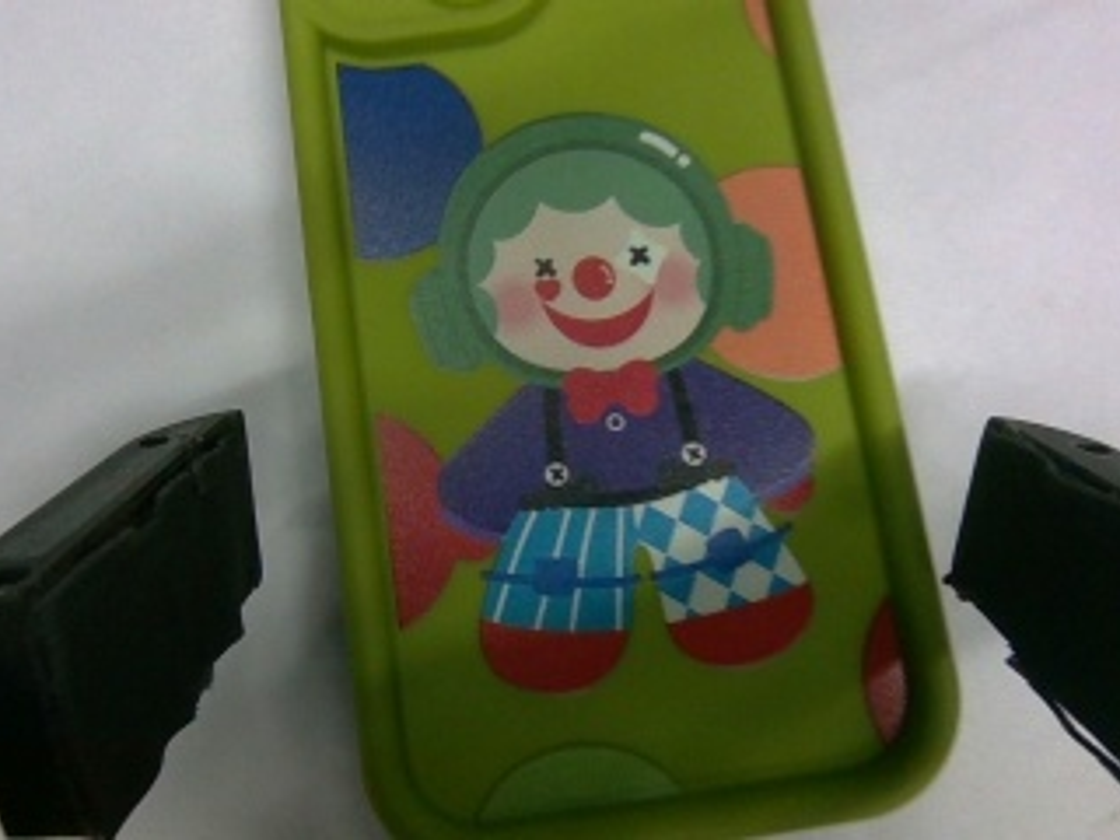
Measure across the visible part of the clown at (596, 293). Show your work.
True size ≈ 6.6 cm
Endpoints: (569, 116), (643, 589)
Size in pixels = √((643 - 569)² + (589 - 116)²) = 479 px
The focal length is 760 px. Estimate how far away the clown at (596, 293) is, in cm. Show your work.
Depth = focal length × true size / size in pixels = 760 × 6.6 / 479 = 10.5 cm
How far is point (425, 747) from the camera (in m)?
0.096
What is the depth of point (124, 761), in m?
0.067
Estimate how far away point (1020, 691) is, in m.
0.107
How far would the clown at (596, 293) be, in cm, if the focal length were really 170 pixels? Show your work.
Depth = focal length × true size / size in pixels = 170 × 6.6 / 479 = 2.3 cm
